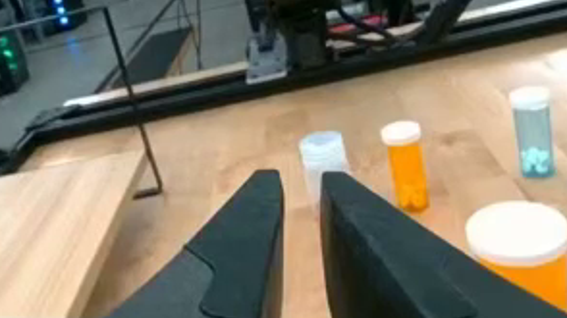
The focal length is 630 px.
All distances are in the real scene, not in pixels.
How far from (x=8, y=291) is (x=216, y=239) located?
35.6 cm

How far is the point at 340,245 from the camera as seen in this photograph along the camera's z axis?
0.09 metres

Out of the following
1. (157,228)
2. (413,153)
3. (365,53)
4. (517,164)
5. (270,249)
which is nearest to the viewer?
(270,249)

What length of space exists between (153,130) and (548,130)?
439 millimetres

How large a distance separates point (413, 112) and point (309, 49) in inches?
7.25

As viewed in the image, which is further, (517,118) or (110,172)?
(110,172)

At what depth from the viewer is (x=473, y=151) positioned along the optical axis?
0.52 meters

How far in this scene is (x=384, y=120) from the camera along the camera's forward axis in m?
0.62

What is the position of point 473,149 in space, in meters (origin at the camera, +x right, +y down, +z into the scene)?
(0.154, -0.009, 0.523)

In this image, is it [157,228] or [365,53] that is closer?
[157,228]

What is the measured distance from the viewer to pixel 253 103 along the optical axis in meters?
0.74

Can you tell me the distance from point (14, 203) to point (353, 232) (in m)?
0.49

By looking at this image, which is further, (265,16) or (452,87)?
(265,16)

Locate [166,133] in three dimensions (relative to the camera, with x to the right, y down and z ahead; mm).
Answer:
(-136, -29, 715)

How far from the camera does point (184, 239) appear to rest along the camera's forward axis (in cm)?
49.1

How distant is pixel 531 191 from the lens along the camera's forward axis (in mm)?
449

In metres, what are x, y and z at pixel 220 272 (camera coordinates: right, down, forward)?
(-0.007, 0.012, 0.070)

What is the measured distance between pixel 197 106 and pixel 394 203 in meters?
0.35

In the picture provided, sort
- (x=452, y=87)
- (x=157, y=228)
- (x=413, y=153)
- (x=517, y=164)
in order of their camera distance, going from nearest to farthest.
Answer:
(x=413, y=153), (x=517, y=164), (x=157, y=228), (x=452, y=87)

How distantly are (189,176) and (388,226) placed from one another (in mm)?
524

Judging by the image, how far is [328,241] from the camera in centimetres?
9.8

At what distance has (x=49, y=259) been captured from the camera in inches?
16.39

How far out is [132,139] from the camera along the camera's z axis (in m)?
0.72
